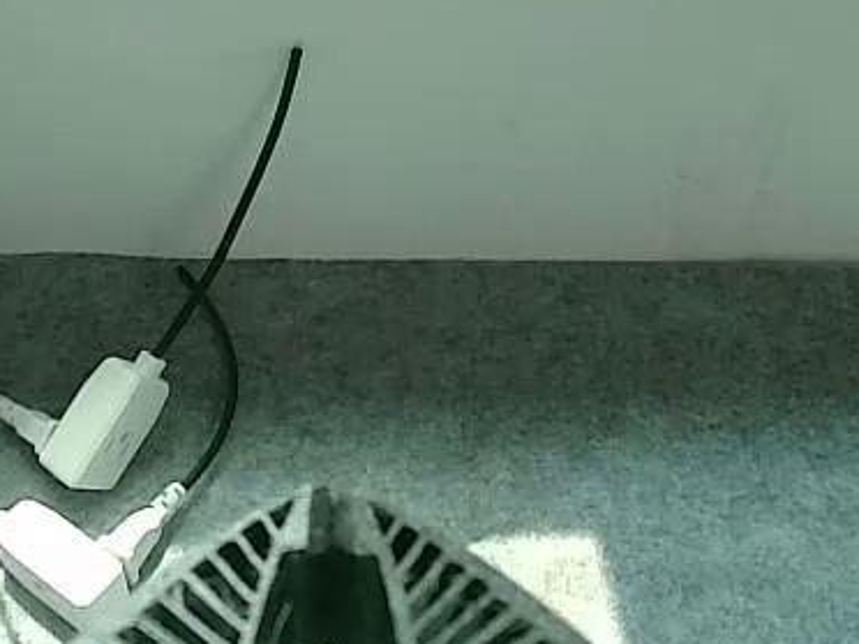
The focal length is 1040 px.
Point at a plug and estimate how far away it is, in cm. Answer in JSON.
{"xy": [91, 444], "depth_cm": 39.0}
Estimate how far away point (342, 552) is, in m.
0.12
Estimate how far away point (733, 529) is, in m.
0.43
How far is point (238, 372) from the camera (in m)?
0.45
